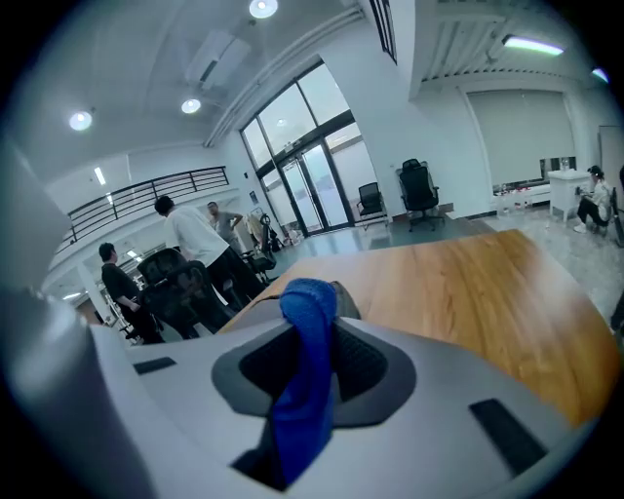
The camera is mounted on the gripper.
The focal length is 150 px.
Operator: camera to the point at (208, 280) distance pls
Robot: Roughly 83 cm.
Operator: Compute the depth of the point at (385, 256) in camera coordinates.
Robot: It's 52 cm away.
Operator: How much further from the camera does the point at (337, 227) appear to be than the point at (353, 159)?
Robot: 98 cm, approximately.
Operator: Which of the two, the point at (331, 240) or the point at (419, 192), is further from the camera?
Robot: Probably the point at (331, 240).
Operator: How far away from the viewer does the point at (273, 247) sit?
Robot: About 474 cm.
